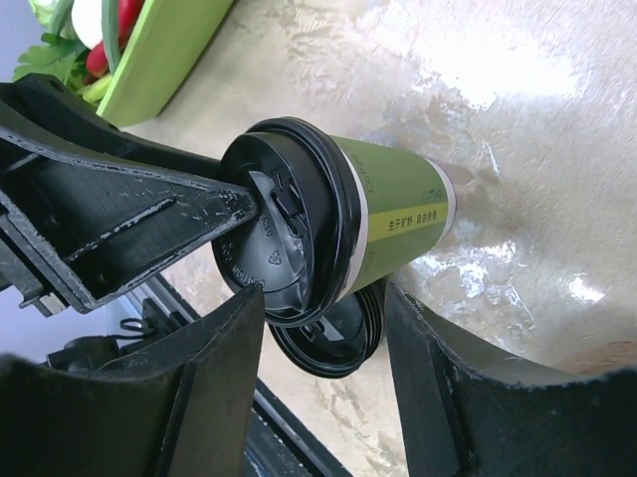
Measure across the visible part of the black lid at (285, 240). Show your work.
Physical size ~ 8.6 cm
Edge pixels: (279, 325), (294, 119)
Apparent size = sqrt((294 - 279)**2 + (325 - 119)**2) = 207 px
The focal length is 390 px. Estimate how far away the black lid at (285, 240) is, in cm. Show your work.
Depth = focal length * physical size / apparent size = 390 * 8.6 / 207 = 16.2 cm
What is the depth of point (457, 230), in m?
0.230
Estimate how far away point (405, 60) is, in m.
0.236
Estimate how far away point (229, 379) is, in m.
0.096
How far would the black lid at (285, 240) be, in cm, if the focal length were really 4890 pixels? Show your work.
Depth = focal length * physical size / apparent size = 4890 * 8.6 / 207 = 203.2 cm
